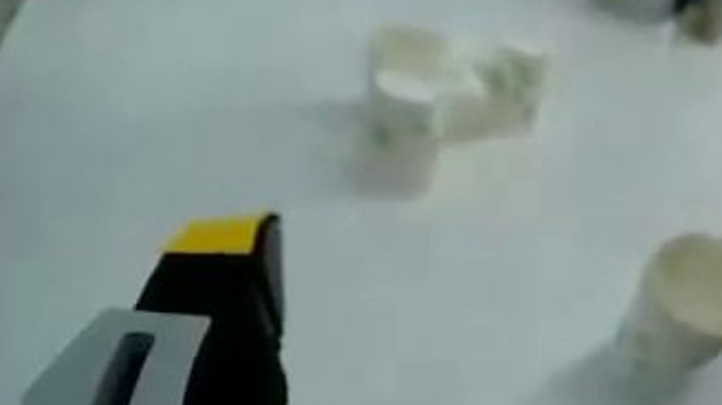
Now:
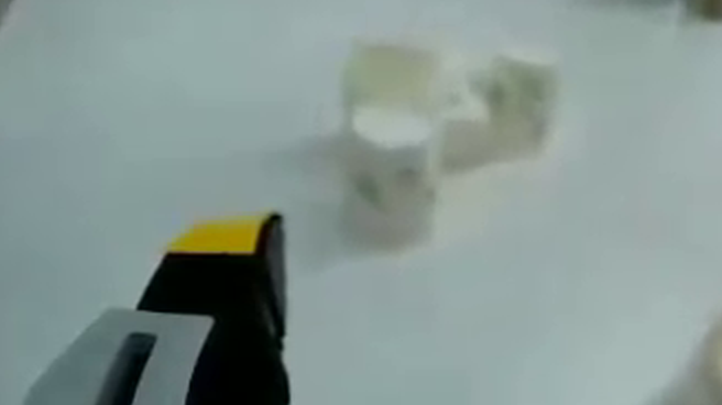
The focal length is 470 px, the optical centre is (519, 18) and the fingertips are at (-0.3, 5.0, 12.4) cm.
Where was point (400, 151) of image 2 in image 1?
[415, 105]
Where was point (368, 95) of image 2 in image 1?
[387, 63]
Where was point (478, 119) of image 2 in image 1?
[478, 96]
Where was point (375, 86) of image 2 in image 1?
[393, 55]
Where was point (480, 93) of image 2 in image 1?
[482, 75]
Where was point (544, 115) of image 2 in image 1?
[534, 102]
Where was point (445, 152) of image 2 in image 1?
[448, 121]
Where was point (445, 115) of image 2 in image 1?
[451, 88]
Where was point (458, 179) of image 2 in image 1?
[457, 148]
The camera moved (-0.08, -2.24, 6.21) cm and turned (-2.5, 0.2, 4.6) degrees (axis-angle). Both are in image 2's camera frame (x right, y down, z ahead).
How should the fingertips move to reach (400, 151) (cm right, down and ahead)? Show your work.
Same point in image 1: (415, 105)
Lens distortion: small
Without the rotation = (415, 105) rotated by (2.5, -0.2, -4.6) degrees = (421, 92)
Shift in y = 92 - 151 = -59 px
Pixels from centre = 92 - 18 = 74 px
Depth = (focal length · move down - pixels from centre · move ahead) / shift = (470 · (-2.24) - 74 · 6.21) / (-59) = (-1052.8 - 459.54) / (-59) = -1512.34 / (-59) = 25.6 cm
Right of the camera ≈ -6.8 cm
Down from the camera ≈ 7.6 cm
From the fingertips = (right, down, depth) - fingertips = (-6.8, 7.6, 25.6) - (-0.3, 5.0, 12.4) = (-6.5, 2.6, 13.2) cm
Would the fingertips close on that exact spot? no
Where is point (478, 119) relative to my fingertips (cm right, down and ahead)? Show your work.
Same point in image 1: (478, 96)
Lens distortion: small
Without the rotation = (478, 96) rotated by (2.5, -0.2, -4.6) degrees = (482, 78)
Shift in y = 78 - 119 = -41 px
Pixels from centre = 78 - 18 = 60 px
Depth = (focal length · move down - pixels from centre · move ahead) / shift = (470 · (-2.24) - 60 · 6.21) / (-41) = (-1052.8 - 372.6) / (-41) = -1425.4 / (-41) = 34.8 cm
Right of the camera ≈ -3.0 cm
Down from the camera ≈ 7.6 cm
From the fingertips = (right, down, depth) - fingertips = (-3.0, 7.6, 34.8) - (-0.3, 5.0, 12.4) = (-2.7, 2.6, 22.4) cm
Would the fingertips close on that exact spot? no
